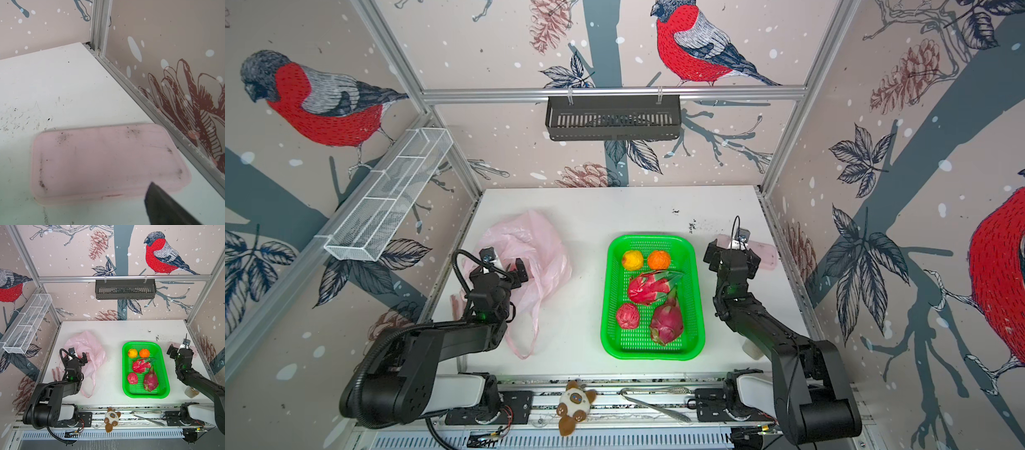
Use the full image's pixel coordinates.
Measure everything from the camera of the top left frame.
the spot at pixel (174, 46) distance from lens (centimetres)	34
closest to lens, the spot at pixel (74, 209) or the spot at pixel (20, 136)	spot at pixel (74, 209)
viewer distance to the flat pink case at (108, 157) (centimetres)	25
distance from camera to the spot at pixel (211, 77) (centimetres)	31
